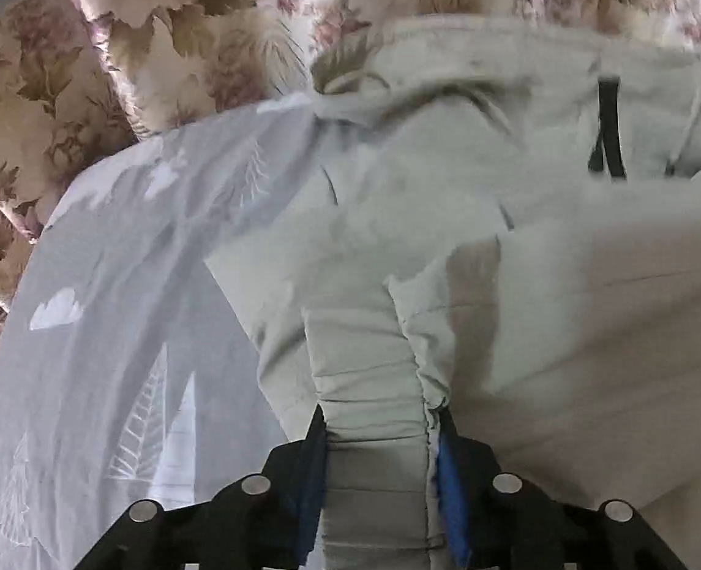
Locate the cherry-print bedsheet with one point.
This image doesn't seem to have a cherry-print bedsheet in it.

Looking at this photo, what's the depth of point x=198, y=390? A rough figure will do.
171 millimeters

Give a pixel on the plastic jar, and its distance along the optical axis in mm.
No plastic jar in view, so I can't say.

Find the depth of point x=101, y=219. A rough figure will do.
282 millimeters

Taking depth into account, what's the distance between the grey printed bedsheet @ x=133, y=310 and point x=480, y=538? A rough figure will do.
225 millimeters

